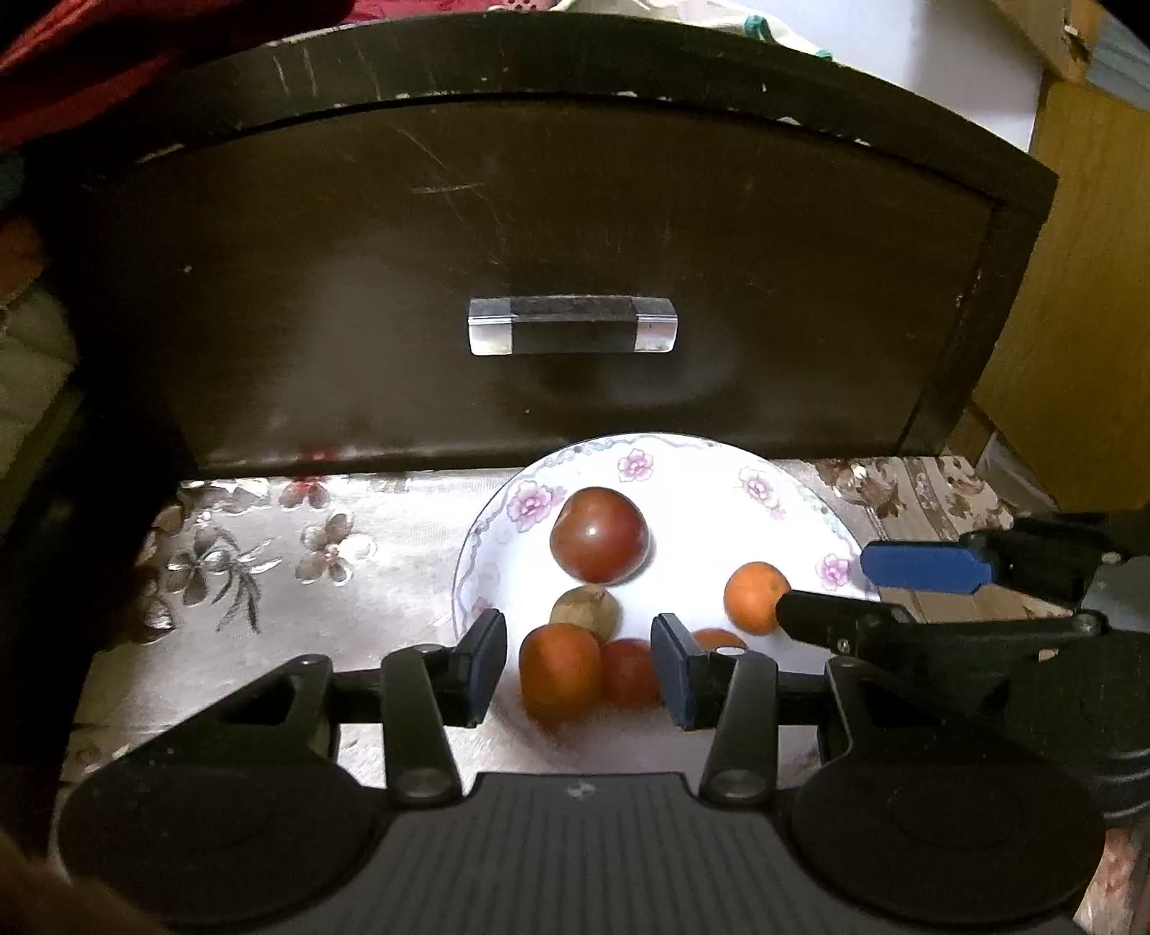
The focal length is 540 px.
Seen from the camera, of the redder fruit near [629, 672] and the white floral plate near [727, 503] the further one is the white floral plate.
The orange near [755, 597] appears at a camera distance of 21.0 cm.
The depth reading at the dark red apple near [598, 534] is 21.8 cm.
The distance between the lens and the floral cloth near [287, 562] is 24.0 cm.
